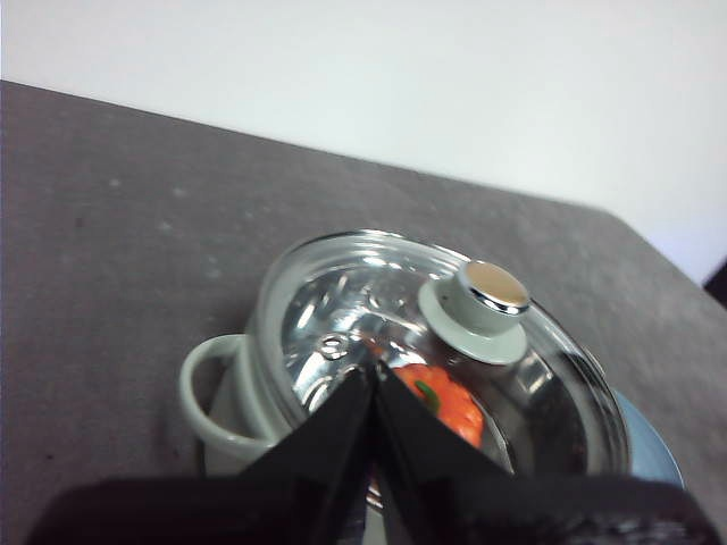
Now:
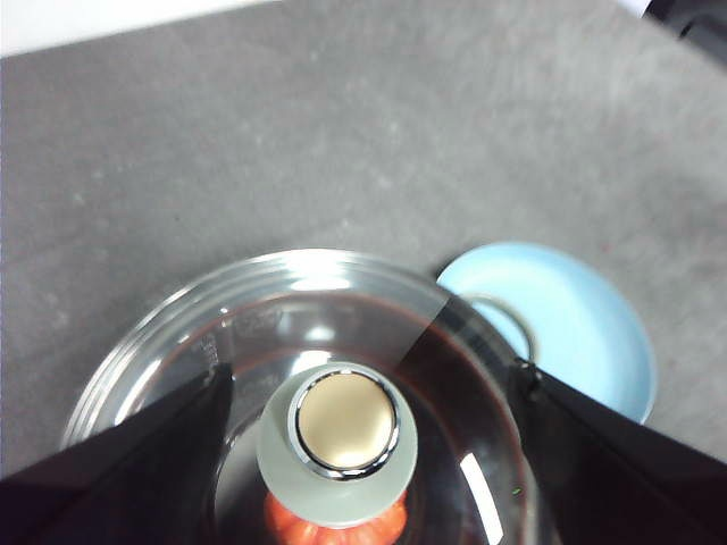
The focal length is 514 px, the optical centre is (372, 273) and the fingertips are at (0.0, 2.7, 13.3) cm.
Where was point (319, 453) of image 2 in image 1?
[480, 289]
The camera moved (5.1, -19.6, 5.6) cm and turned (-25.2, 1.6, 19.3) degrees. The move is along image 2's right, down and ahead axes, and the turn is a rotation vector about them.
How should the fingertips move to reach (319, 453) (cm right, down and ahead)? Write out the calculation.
Match in image 1: (480, 289)
Lens distortion: small
Without the rotation = (480, 289) rotated by (25.2, -1.6, -19.3) degrees = (434, 16)
Disparity in y = 16 - 453 = -437 px
Pixels from centre = 16 - 273 = -257 px
Depth = (focal length * move down - pixels from centre * move ahead) / disparity = (514 * (-19.6) - (-257) * 5.6) / (-437) = (-10074.4 - (-1439.2)) / (-437) = -8635.2 / (-437) = 19.8 cm
Right of the camera = (x - centre x) * depth / focal length = (319 - 372) * 19.8 / 514 = -2.0 cm
Down from the camera = (y - centre y) * depth / focal length = (453 - 273) * 19.8 / 514 = 6.9 cm
Offset = (right, down, depth) - fingertips = (-2.0, 6.9, 19.8) - (0.0, 2.7, 13.3) = (-2.0, 4.2, 6.5) cm
If I closed now, would that point be between the fingertips? no
